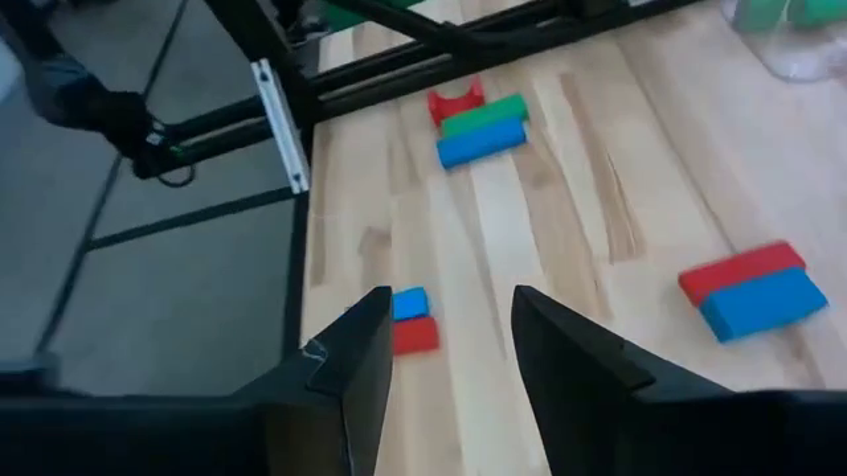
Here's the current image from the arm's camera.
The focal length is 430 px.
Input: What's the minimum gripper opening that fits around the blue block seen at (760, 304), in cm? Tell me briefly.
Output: 3.3 centimeters
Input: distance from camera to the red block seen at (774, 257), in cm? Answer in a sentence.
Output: The depth is 30.3 centimeters.
